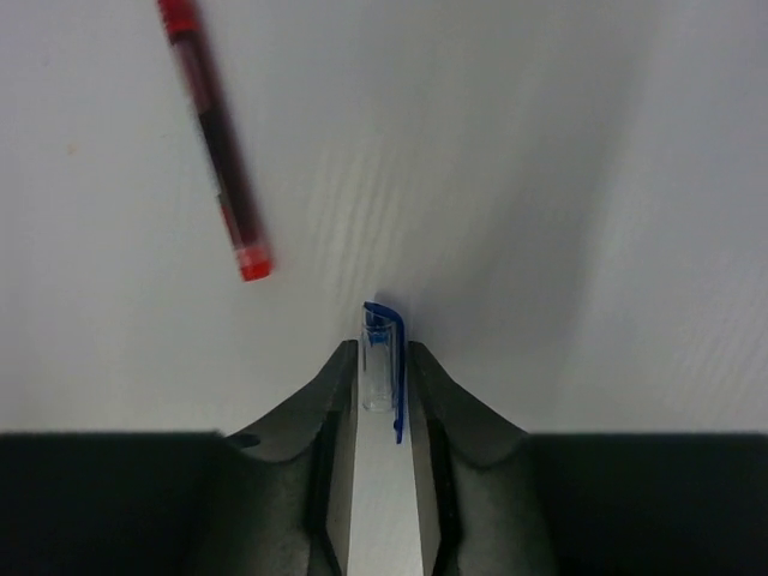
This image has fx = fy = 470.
(1) Operator question: is the red pen on the right of the gripper? Return a boolean.
Solution: False
(2) Tell me whether the jaws would still fall short of the red pen once pushed 10 centimetres along their axis. Return a boolean.
Solution: False
